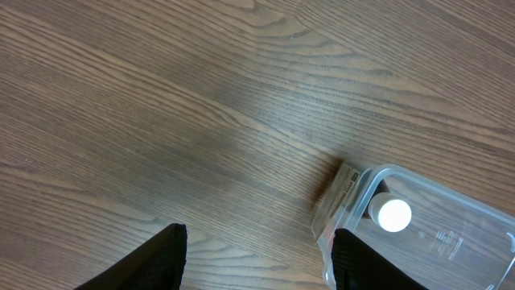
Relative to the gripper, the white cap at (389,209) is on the right.
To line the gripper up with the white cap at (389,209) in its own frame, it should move 11.2 centimetres right and 7.3 centimetres down.
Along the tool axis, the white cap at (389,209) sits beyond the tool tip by 10.5 centimetres.
